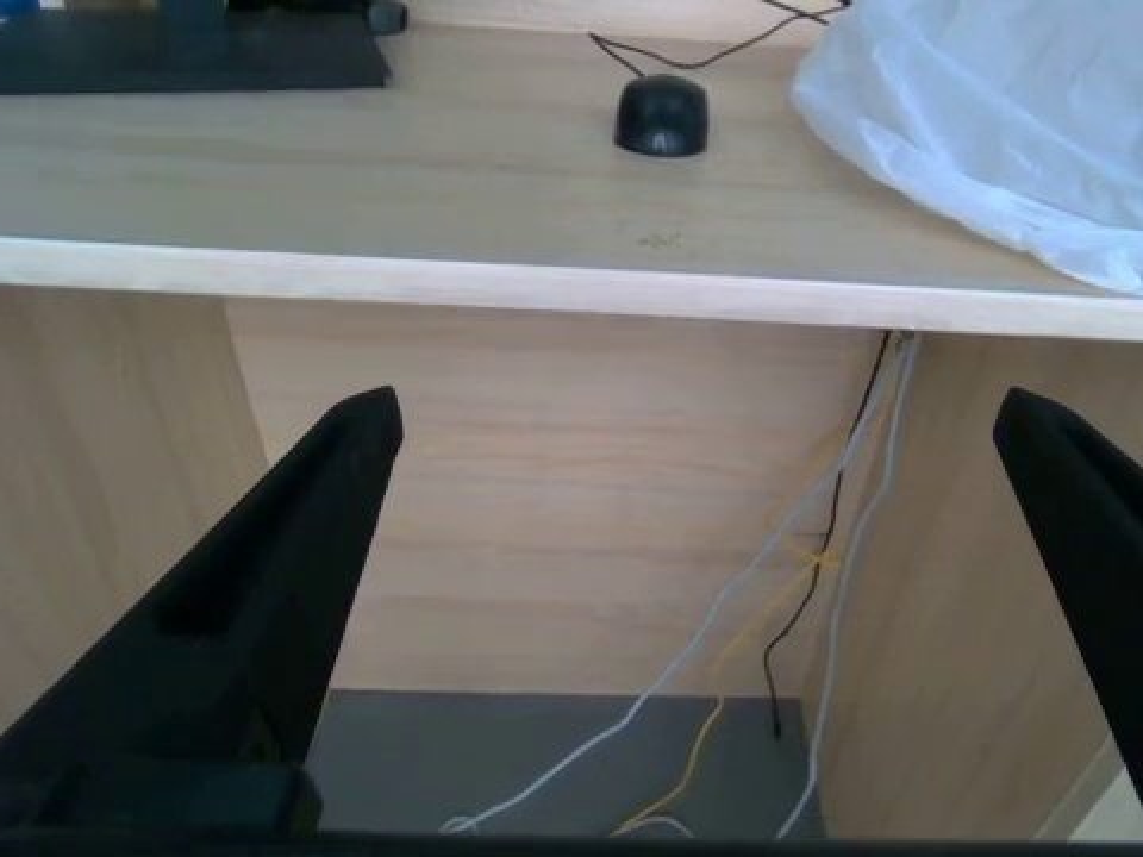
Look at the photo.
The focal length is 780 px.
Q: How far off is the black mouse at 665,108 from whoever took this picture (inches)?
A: Roughly 16.3 inches
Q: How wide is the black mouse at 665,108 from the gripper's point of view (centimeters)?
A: Roughly 4.9 centimeters
